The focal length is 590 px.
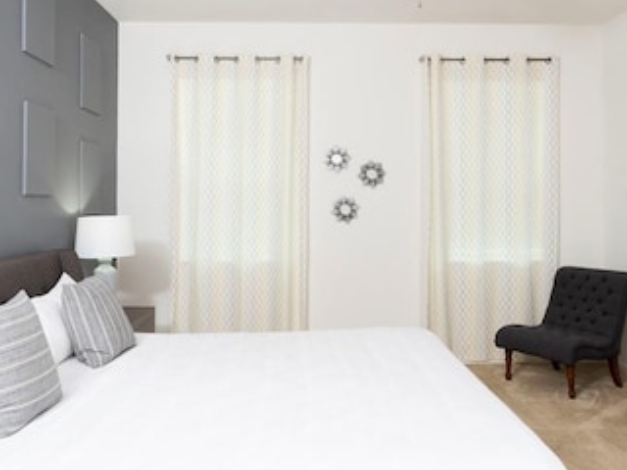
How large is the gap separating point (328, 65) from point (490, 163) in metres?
1.56

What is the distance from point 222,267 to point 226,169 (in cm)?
79

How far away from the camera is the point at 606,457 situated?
298 centimetres

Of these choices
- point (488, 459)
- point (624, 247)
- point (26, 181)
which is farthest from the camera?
point (624, 247)

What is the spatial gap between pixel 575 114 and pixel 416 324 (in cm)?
221

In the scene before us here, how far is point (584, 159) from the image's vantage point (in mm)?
4833

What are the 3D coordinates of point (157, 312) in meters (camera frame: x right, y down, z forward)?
(-1.27, 0.64, 4.90)

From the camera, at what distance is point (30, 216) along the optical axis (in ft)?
10.7

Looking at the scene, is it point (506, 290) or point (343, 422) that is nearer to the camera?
point (343, 422)

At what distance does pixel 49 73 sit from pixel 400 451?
2964mm

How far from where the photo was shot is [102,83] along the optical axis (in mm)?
4403

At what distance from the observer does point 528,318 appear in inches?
187

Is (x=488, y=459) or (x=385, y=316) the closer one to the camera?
(x=488, y=459)

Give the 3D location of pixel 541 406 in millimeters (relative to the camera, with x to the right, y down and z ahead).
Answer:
(1512, 1133, 3772)

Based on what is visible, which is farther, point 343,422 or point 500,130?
point 500,130

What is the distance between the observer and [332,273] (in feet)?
15.9

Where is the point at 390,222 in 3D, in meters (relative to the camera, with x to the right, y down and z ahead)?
(0.65, -0.10, 4.84)

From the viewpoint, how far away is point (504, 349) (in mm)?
4463

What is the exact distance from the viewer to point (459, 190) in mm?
4784

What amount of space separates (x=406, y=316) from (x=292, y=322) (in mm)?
947

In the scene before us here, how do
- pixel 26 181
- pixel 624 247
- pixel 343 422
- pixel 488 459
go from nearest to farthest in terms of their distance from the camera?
pixel 488 459 < pixel 343 422 < pixel 26 181 < pixel 624 247

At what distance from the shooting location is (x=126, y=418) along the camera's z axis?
1965 mm

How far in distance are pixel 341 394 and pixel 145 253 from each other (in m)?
3.07
